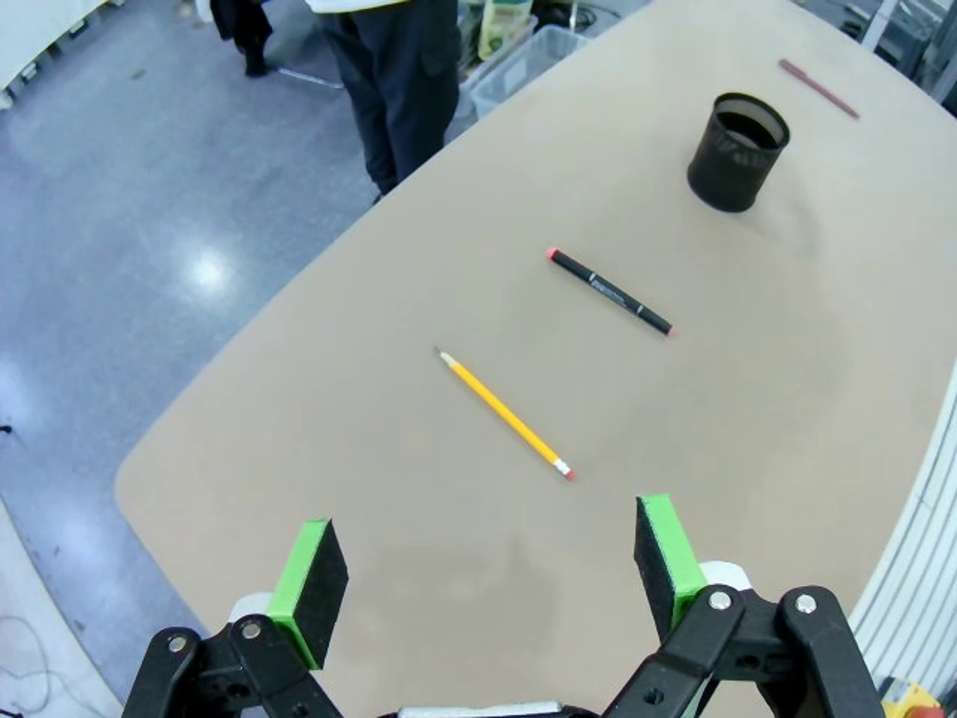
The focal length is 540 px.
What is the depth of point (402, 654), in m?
0.38
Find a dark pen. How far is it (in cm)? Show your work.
Position in the image: (610, 290)
Edge pixels: (551, 252), (670, 331)
Size in the image = √((670 − 551)² + (331 − 252)²) = 143 px
True size ≈ 13.2 cm
Distance from the camera = focal length × true size ÷ size in the image = 540 × 13.2 ÷ 143 = 49.8 cm
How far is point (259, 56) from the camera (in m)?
1.89
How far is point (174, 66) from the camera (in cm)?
206.3
